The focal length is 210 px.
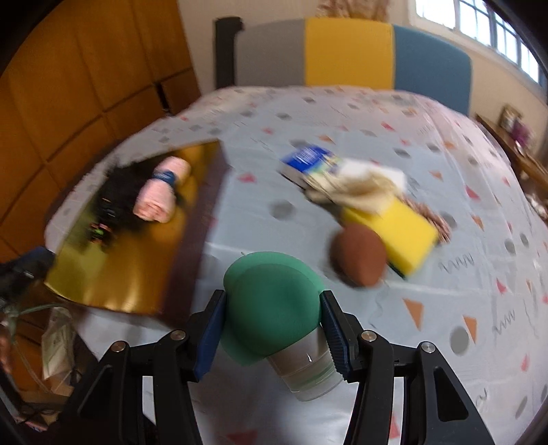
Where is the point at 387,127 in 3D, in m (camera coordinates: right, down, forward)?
(0.272, -0.264, 0.393)

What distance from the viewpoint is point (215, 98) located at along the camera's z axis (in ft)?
2.283

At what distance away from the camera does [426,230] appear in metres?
0.187

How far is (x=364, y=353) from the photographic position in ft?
0.221

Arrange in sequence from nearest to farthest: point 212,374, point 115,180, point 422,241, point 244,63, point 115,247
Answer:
point 212,374 → point 422,241 → point 115,247 → point 115,180 → point 244,63

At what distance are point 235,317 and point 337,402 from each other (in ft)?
0.396

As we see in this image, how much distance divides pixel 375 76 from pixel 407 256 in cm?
84.6

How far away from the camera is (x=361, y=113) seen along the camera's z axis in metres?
0.462

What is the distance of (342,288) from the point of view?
192 mm

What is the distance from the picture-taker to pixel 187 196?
0.300m

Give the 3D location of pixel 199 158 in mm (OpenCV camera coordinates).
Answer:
(-126, -138, 327)

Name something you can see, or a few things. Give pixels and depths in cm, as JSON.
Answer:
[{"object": "worktop", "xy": [343, 137], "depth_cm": 36.9}, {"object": "gold tray", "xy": [144, 274], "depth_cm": 22.5}, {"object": "green sponge applicator", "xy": [271, 301], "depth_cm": 10.0}]

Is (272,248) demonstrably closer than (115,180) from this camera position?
Yes

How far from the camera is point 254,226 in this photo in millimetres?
248

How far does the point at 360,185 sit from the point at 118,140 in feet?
3.395

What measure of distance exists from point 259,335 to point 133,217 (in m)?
0.307

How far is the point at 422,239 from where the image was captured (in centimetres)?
18.2

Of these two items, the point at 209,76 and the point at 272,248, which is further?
the point at 209,76
